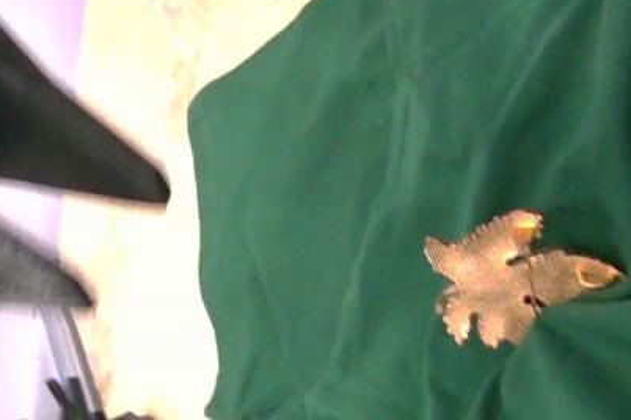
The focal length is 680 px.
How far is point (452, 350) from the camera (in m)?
0.22
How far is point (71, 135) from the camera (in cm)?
17.9
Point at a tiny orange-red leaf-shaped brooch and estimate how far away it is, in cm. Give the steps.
Pixel: (510, 279)
Opposite edges: (436, 301), (585, 256)
Apparent span = √((585 - 436)² + (301 - 256)²) = 156 px
Physical span ≈ 4.0 cm
Distance from the camera = focal length × physical span / apparent span = 680 × 4.0 / 156 = 17.4 cm
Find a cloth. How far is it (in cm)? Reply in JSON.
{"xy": [576, 54], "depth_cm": 17.1}
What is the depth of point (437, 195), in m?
0.21
